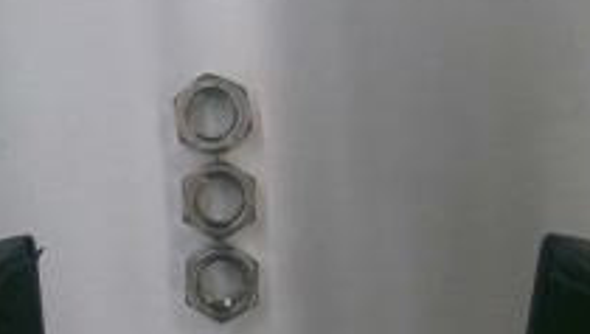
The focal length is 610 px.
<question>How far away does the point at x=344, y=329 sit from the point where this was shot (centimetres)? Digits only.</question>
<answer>18.2</answer>
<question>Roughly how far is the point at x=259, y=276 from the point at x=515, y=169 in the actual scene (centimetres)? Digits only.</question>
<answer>8.3</answer>
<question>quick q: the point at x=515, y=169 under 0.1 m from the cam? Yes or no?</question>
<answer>No.</answer>
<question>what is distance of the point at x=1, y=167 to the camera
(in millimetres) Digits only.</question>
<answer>174</answer>
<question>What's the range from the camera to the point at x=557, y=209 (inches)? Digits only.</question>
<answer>7.5</answer>
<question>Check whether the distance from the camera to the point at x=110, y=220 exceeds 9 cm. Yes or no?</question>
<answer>Yes.</answer>
